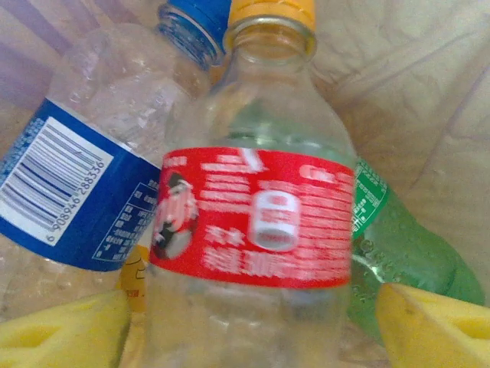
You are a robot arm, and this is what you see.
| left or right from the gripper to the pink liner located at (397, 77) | Right |
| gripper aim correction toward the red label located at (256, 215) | Right 0.001 m, then up 0.037 m |
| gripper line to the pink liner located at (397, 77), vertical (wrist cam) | Up 0.059 m |
